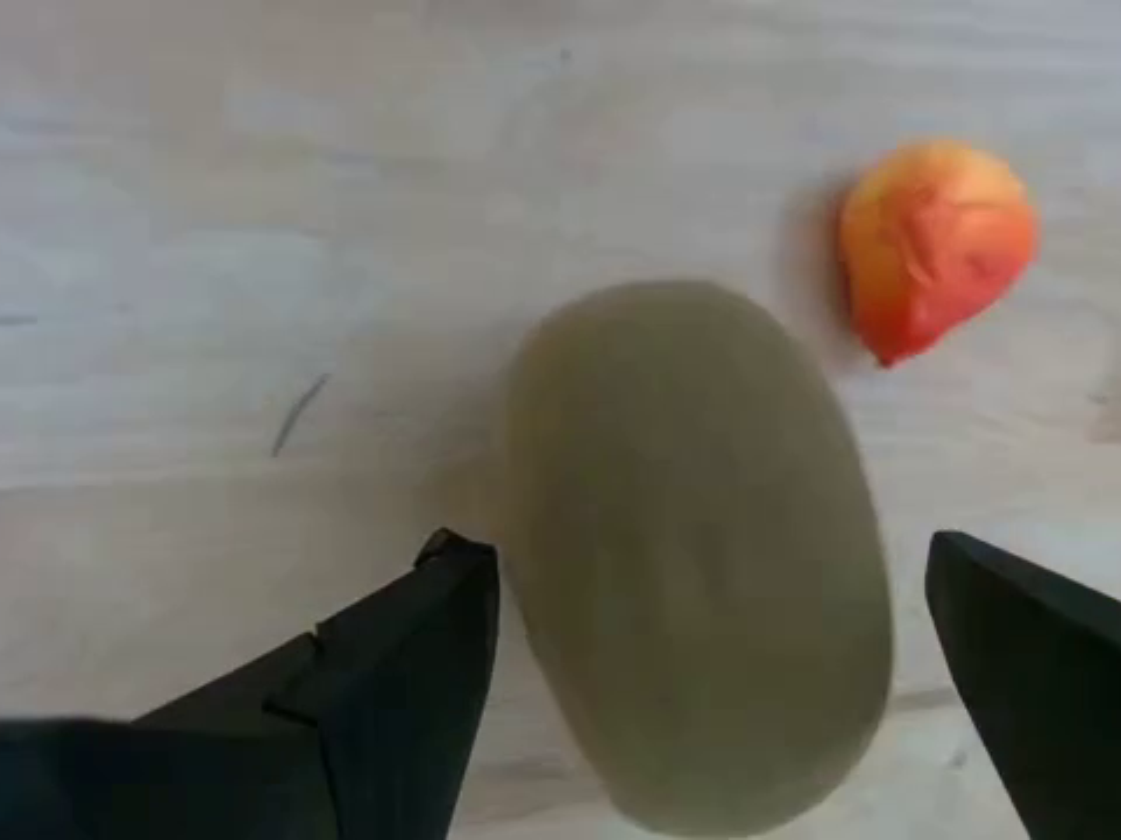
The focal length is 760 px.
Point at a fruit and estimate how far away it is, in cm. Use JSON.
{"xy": [940, 225], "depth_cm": 11.5}
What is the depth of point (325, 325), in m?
0.109
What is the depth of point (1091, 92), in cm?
15.5
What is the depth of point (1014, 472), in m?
0.151
